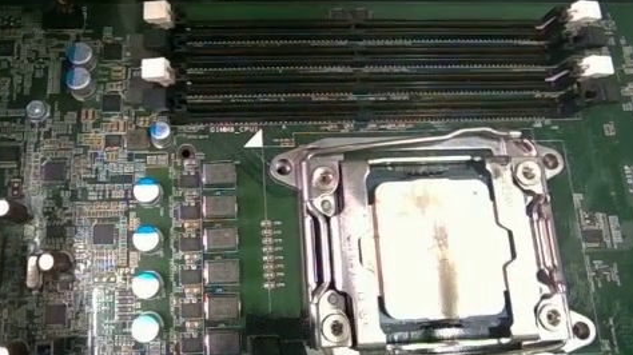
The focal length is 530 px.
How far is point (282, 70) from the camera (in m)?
0.188
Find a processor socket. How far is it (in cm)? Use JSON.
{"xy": [434, 271], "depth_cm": 16.6}
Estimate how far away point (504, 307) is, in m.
0.166
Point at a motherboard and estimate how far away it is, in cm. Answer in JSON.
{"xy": [179, 168], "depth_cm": 17.8}
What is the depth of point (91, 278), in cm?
16.7
